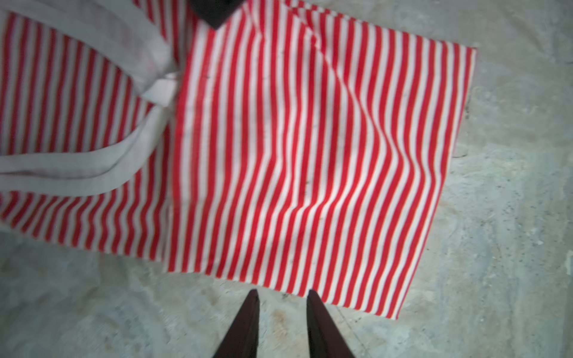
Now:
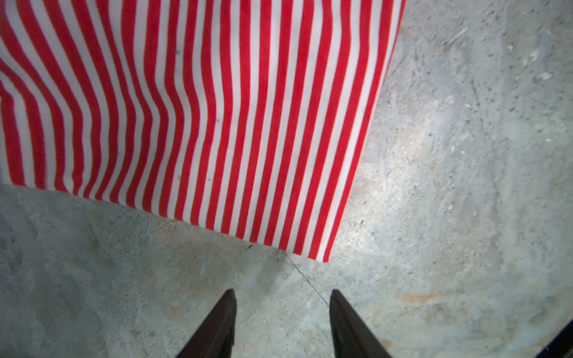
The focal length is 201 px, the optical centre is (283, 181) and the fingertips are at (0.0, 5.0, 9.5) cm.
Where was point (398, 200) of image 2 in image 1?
[448, 315]
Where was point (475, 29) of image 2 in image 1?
[499, 214]
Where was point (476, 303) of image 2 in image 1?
out of view
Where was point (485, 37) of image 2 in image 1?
[505, 219]
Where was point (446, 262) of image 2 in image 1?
[478, 356]
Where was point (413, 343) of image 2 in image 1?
out of view
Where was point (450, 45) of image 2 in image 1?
[484, 222]
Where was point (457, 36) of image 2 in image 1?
[489, 218]
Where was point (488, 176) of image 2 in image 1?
[506, 300]
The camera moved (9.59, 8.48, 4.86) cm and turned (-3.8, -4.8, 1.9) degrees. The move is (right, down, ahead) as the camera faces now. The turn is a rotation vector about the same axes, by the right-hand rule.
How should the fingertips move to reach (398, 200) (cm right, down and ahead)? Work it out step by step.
Same point in image 1: (448, 315)
Lens distortion: small, but non-square pixels can throw off triangulation
Depth ≈ 12.6 cm
Right of the camera = (x - centre x) · depth / focal length = (398 - 283) · 12.6 / 201 = 7.2 cm
Down from the camera = (y - centre y) · depth / focal length = (200 - 181) · 12.6 / 201 = 1.2 cm
From the fingertips = (right, down, depth) - fingertips = (7.2, 1.2, 12.6) - (0.0, 5.0, 9.5) = (7.2, -3.8, 3.1) cm
Would closing now pinch that exact spot? no
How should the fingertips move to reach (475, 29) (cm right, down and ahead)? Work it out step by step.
Same point in image 1: (499, 214)
Lens distortion: small
Without the rotation = (499, 214) rotated by (3.8, 4.8, -1.9) degrees = (538, 195)
Disparity in y = 195 - 29 = 166 px
Pixels from centre = 195 - 181 = 14 px
Depth = (focal length · move down - pixels from centre · move ahead) / disparity = (201 · 8.48 - 14 · 4.86) / 166 = (1704.48 - 68.04) / 166 = 1636.44 / 166 = 9.9 cm
Right of the camera ≈ 9.5 cm
Down from the camera ≈ -7.1 cm
From the fingertips = (right, down, depth) - fingertips = (9.5, -7.1, 9.9) - (0.0, 5.0, 9.5) = (9.5, -12.1, 0.4) cm
Would closing now pinch that exact spot? no
